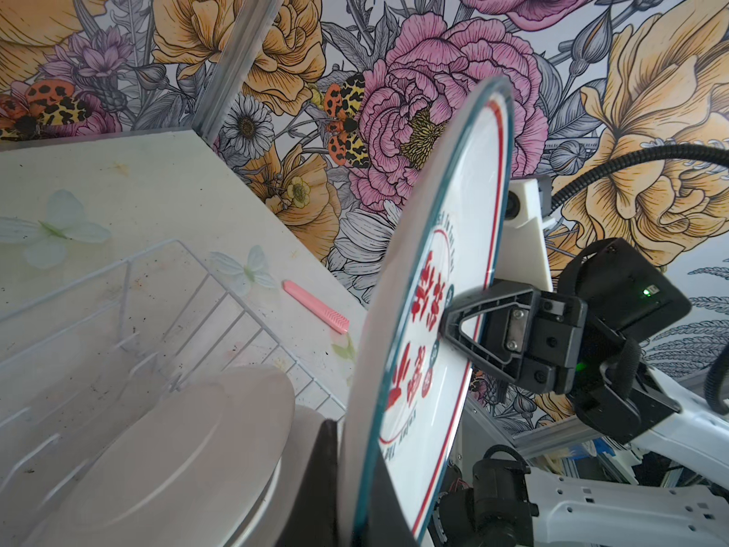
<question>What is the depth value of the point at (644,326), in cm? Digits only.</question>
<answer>26.5</answer>
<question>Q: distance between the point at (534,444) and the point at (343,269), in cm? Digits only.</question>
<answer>60.3</answer>
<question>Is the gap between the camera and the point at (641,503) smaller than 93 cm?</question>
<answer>Yes</answer>
